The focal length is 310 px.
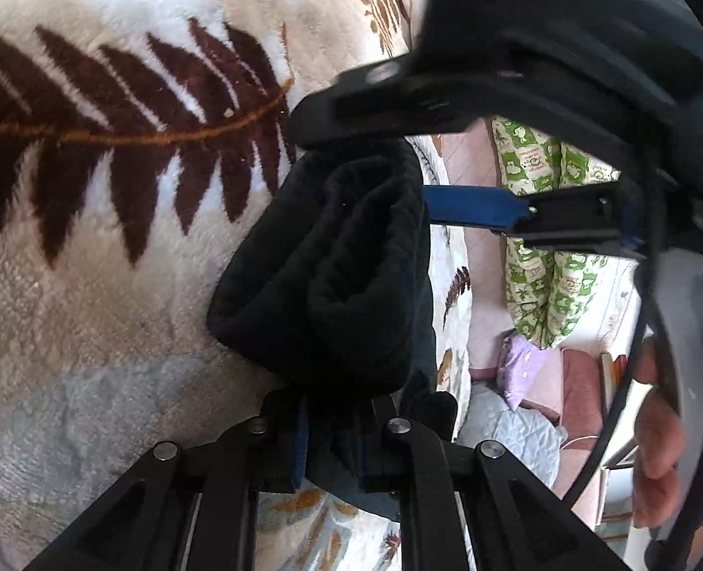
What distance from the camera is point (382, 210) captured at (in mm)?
102

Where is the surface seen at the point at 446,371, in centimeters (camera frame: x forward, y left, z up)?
(45.7, -15.2, -13.5)

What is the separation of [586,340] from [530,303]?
2.207 feet

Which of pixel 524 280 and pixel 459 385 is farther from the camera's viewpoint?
pixel 459 385

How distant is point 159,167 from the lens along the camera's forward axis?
57 millimetres

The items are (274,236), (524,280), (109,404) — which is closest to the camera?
(109,404)

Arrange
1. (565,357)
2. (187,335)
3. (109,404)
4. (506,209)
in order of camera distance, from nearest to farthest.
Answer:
(109,404), (187,335), (506,209), (565,357)

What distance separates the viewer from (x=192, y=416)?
0.230 feet

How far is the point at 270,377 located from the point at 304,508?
3.21 inches

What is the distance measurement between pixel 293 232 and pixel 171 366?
0.183 feet

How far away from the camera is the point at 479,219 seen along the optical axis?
0.400ft

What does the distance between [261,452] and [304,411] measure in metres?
0.02

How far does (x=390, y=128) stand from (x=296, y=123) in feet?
0.09

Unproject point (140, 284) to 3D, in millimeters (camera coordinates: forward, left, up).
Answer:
(56, 46, 0)

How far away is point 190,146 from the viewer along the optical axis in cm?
6.4

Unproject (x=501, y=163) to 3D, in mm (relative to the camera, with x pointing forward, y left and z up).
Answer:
(402, -233, 186)

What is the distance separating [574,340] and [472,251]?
0.74 meters

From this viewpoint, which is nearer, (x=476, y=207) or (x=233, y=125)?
(x=233, y=125)

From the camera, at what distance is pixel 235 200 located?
82 mm

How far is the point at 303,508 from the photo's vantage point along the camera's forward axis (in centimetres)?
12.1

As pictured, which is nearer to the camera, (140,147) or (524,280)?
(140,147)

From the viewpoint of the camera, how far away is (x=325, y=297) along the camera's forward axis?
0.08 metres

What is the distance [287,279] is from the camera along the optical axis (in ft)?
0.27
